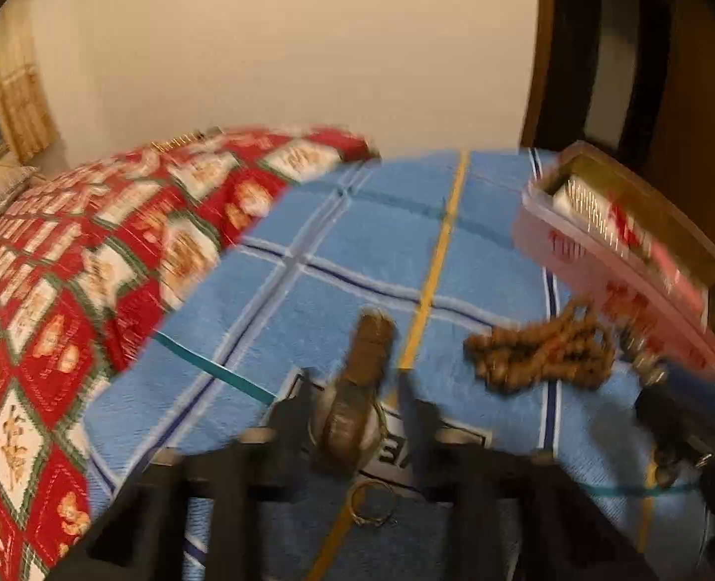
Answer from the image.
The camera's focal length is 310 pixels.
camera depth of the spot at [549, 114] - 96.6 cm
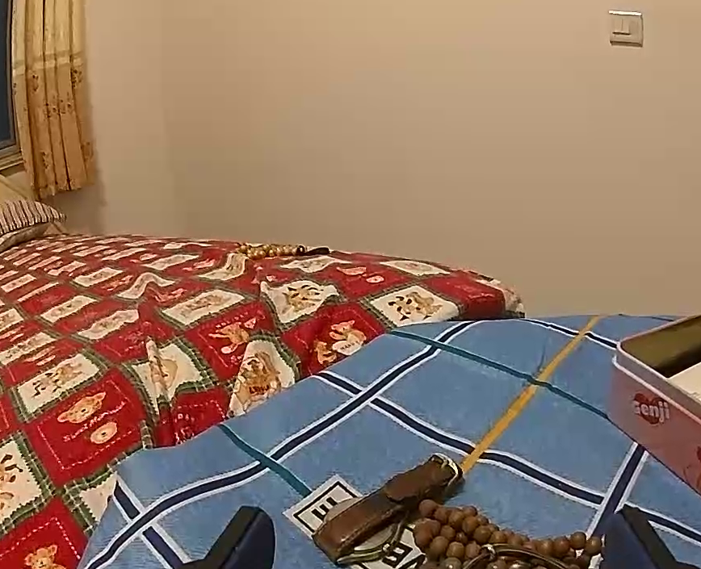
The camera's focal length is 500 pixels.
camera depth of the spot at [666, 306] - 113.8 cm
